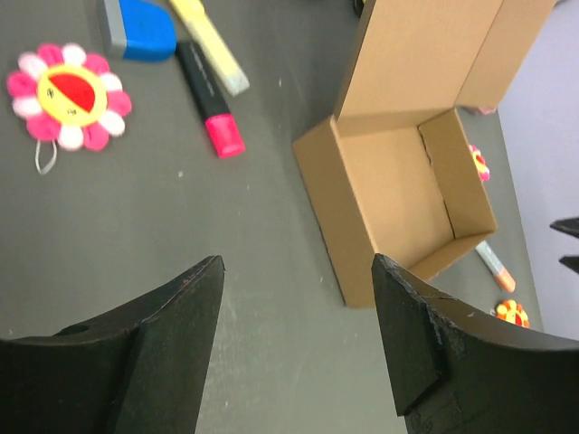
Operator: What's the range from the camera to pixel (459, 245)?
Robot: That's 0.483 meters.
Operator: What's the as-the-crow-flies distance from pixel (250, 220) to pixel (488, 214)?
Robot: The distance is about 0.349 meters.
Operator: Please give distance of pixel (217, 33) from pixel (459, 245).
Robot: Looks like 0.397 meters.
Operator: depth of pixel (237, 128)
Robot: Roughly 0.314 meters from the viewpoint.
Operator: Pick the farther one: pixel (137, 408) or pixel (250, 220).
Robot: That's pixel (250, 220).
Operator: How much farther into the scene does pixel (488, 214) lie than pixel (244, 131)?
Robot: Approximately 0.149 meters.
